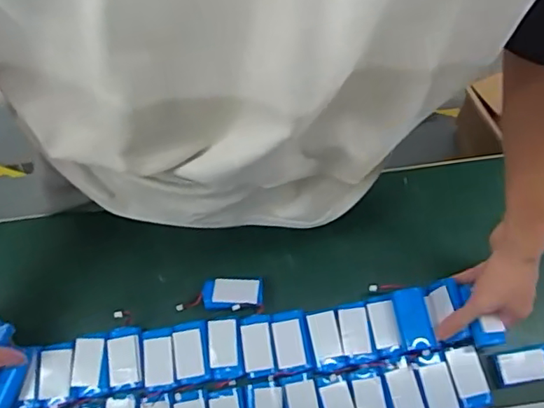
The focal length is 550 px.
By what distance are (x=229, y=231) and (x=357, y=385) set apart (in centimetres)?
23.9

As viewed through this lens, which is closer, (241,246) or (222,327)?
(222,327)

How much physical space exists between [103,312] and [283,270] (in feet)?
0.692

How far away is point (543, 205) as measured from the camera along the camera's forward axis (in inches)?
18.47

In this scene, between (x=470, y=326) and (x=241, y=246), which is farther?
(x=241, y=246)

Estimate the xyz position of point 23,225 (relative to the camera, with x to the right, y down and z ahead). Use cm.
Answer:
(-30.9, 2.7, 70.3)

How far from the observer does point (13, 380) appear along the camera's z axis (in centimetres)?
59.3

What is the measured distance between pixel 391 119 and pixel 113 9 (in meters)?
0.211

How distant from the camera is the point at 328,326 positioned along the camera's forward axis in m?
0.614

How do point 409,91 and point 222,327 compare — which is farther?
point 222,327

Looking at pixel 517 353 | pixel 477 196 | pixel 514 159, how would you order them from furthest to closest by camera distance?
pixel 477 196, pixel 517 353, pixel 514 159

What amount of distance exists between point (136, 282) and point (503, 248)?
40.7cm

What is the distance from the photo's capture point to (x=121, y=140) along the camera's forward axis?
388 mm

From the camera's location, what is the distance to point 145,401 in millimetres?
593

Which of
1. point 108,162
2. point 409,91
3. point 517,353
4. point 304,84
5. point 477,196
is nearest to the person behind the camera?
point 304,84

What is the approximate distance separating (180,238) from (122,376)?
0.170 m

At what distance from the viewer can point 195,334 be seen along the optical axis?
61.6 cm

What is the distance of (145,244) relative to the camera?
678 millimetres

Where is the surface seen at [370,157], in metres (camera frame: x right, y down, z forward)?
(0.076, -0.036, 0.425)

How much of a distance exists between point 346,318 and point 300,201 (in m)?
0.164

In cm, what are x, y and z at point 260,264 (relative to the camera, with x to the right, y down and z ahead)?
(-1.4, 7.2, 66.3)

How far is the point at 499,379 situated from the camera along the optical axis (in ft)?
1.940

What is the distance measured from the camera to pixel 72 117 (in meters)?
0.413
